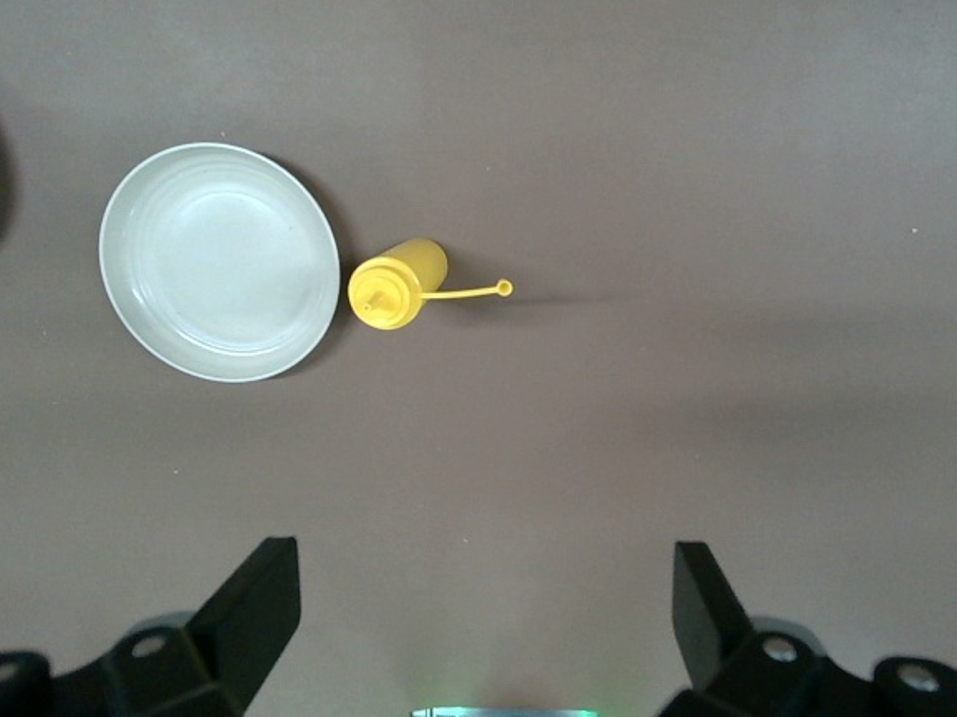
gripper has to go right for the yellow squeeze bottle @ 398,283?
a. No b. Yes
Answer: a
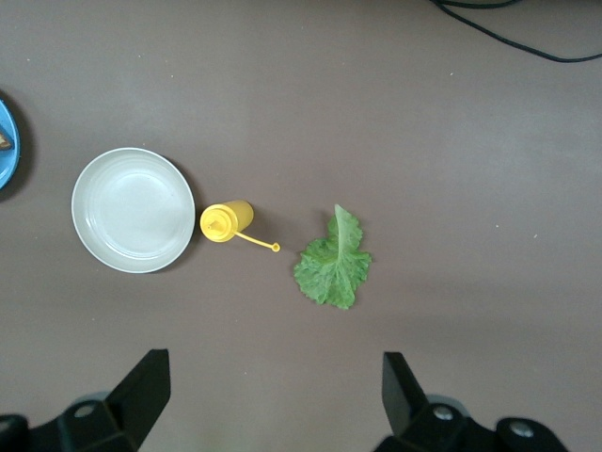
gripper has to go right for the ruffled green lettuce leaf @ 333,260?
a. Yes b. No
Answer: a
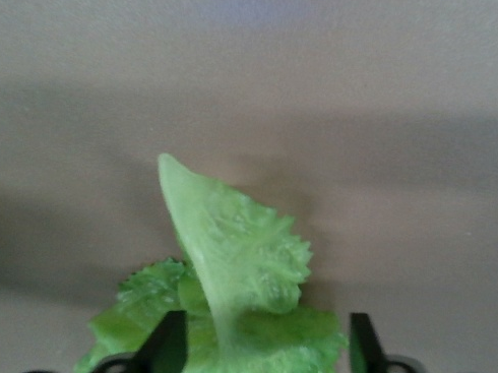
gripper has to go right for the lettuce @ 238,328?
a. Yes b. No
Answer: b
